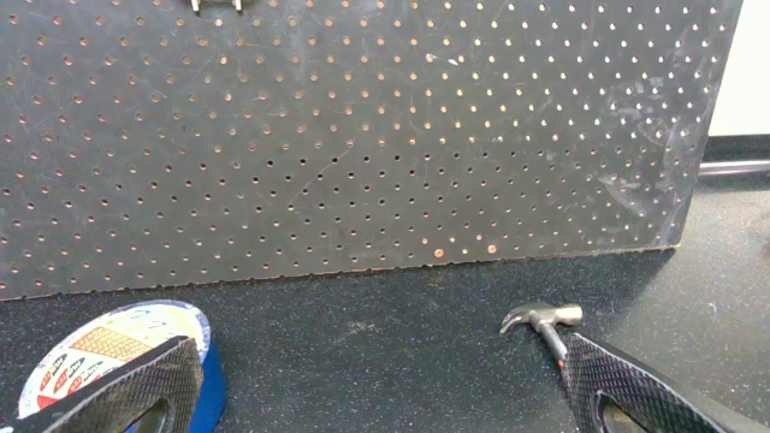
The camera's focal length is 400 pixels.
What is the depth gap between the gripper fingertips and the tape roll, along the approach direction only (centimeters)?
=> 10.4 centimetres
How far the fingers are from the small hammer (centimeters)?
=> 23.8 centimetres
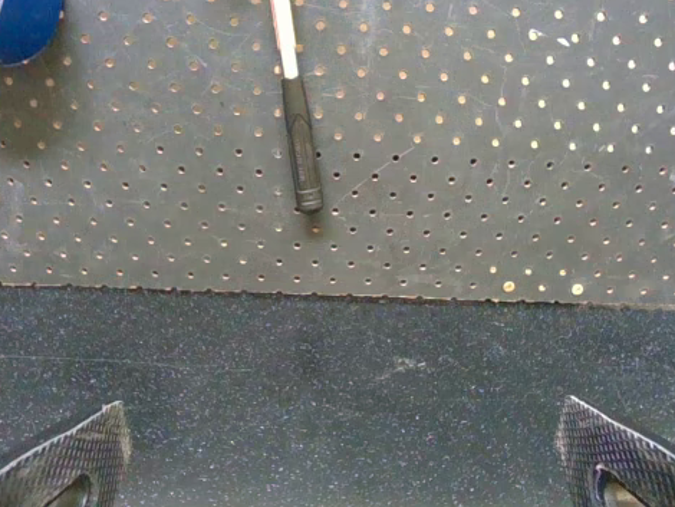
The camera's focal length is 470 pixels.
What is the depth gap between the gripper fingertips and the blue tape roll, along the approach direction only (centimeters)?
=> 19.5 centimetres
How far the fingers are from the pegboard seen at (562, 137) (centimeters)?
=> 27.0 centimetres
